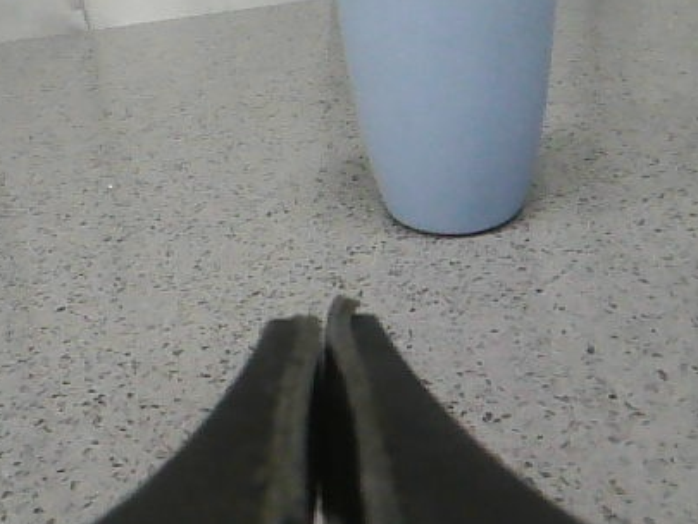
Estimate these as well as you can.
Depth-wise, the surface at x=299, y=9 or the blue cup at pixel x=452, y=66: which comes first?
The blue cup at pixel x=452, y=66.
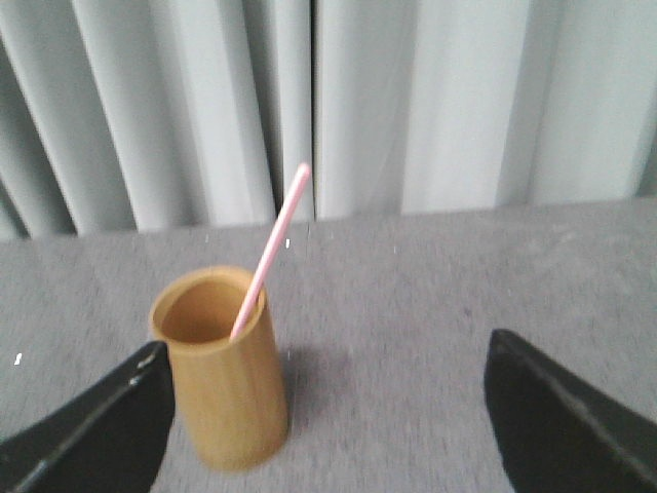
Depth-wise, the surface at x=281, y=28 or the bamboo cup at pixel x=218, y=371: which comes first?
The bamboo cup at pixel x=218, y=371.
